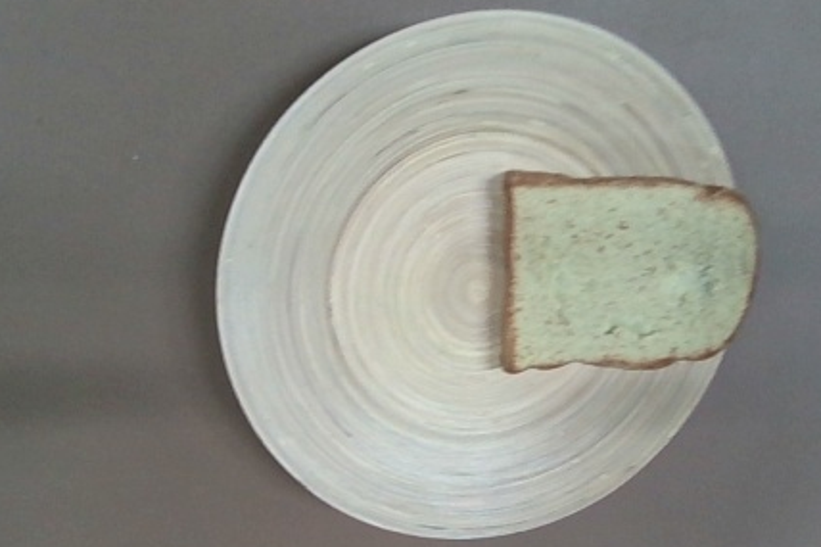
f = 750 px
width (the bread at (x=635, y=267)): 14.0cm
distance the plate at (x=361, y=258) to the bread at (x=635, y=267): 15.5cm
